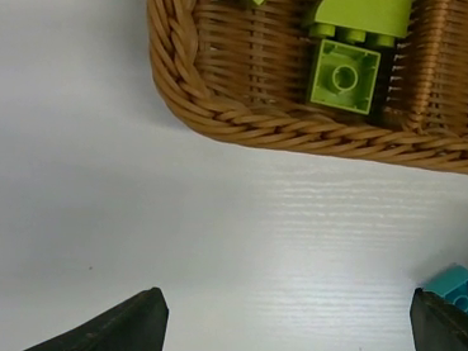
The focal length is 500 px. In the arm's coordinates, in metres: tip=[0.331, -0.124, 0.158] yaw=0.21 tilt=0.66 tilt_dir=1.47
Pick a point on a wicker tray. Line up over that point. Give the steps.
Wicker tray: at (230, 63)
Spot straight below the gripper: (237, 208)
Error right in the picture: about -0.002 m
Error up in the picture: about 0.079 m
Picture right, in the arm's axes = (cos(yaw), sin(yaw)) = (cos(0.21), sin(0.21)) = (0.978, 0.208)
Picture up, in the arm's axes = (-sin(yaw), cos(yaw)) = (-0.208, 0.978)
Move = error right * picture right + error up * picture up = -0.002 * (0.978, 0.208) + 0.079 * (-0.208, 0.978) = (-0.018, 0.077) m
Goal = tip + move = (0.331, -0.124) + (-0.018, 0.077) = (0.313, -0.047) m
Distance to move = sqrt((-0.018)^2 + 0.077^2) = 0.079 m
Lined up before the move (within 0.02 m)? 0.079 >= 0.02, so no
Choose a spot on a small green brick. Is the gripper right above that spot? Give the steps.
Small green brick: at (345, 70)
Spot straight below the gripper: (237, 208)
Error right in the picture: about 0.056 m
Error up in the picture: about 0.075 m
Picture right, in the arm's axes = (cos(yaw), sin(yaw)) = (cos(0.21), sin(0.21)) = (0.978, 0.208)
Picture up, in the arm's axes = (-sin(yaw), cos(yaw)) = (-0.208, 0.978)
Move = error right * picture right + error up * picture up = 0.056 * (0.978, 0.208) + 0.075 * (-0.208, 0.978) = (0.039, 0.085) m
Goal = tip + move = (0.331, -0.124) + (0.039, 0.085) = (0.370, -0.039) m
Distance to move = sqrt(0.039^2 + 0.085^2) = 0.094 m
Lined up (within 0.02 m)? 0.094 >= 0.02, so no
